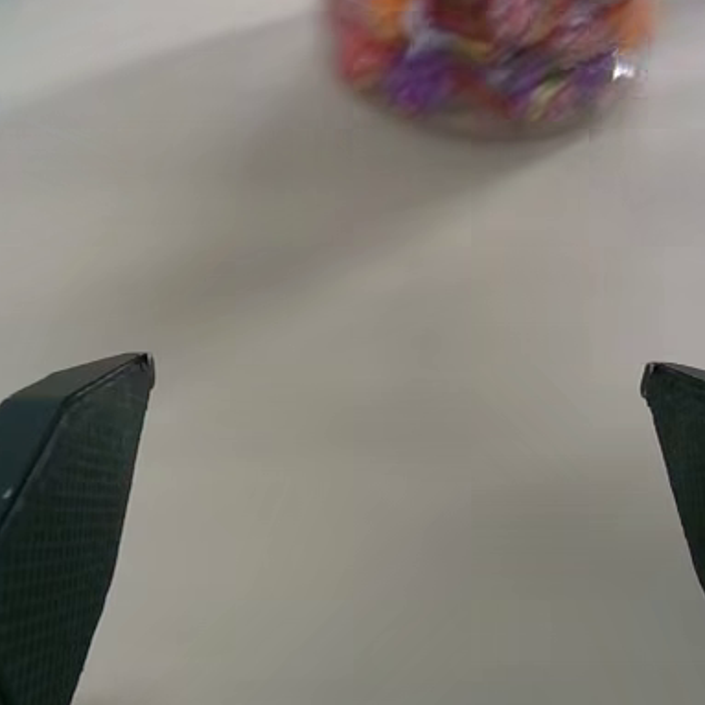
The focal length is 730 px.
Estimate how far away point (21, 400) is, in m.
0.07
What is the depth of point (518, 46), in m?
0.21
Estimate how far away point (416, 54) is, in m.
0.23
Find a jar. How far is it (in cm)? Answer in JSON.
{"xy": [490, 13], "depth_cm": 20.8}
